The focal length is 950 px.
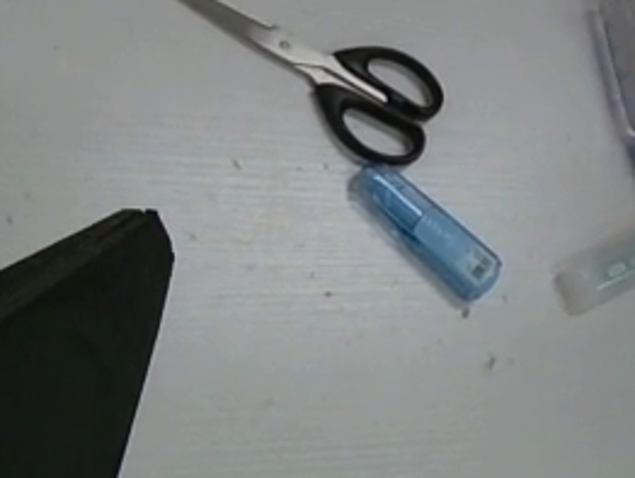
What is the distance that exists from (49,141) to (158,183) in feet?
0.155

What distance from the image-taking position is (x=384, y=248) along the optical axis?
45.9cm

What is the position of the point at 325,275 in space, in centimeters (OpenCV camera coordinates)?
(0.5, 1.6, 44.6)

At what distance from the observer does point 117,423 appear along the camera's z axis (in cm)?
14.1

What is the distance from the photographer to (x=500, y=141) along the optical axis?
19.72 inches

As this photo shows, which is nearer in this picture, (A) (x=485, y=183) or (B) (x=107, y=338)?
(B) (x=107, y=338)

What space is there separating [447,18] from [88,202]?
21.6 cm

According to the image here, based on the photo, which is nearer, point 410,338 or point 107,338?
point 107,338

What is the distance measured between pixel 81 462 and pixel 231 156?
1.062 feet

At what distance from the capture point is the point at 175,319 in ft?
1.368

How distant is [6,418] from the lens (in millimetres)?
111

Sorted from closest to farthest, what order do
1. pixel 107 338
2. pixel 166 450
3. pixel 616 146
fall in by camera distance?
pixel 107 338, pixel 166 450, pixel 616 146

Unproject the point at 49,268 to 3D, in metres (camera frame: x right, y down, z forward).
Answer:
(-0.032, 0.003, 0.124)

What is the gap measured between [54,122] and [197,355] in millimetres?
116

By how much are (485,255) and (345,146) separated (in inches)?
3.42

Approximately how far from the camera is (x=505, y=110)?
20.01 inches

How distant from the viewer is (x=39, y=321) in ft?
0.384

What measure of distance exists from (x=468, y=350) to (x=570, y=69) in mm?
184

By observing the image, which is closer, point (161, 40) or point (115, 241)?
point (115, 241)

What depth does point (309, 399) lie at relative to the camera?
16.80 inches

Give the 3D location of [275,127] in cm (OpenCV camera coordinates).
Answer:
(-1.9, -5.3, 45.8)

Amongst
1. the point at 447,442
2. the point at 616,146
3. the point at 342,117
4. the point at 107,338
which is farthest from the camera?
the point at 616,146

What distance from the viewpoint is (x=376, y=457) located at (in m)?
0.429
